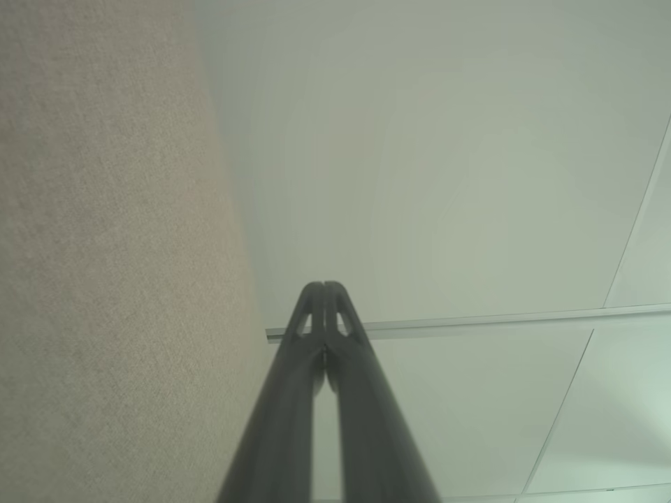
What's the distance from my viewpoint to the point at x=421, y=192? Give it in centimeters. approximately 82.9 cm
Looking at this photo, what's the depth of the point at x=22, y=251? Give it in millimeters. approximately 147 mm
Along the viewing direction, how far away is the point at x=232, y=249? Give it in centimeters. approximately 42.4 cm
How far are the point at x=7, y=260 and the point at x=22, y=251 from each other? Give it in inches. approximately 0.3 in
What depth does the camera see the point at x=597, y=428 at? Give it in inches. approximately 44.4 in
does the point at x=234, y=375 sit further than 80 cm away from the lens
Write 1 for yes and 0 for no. 0
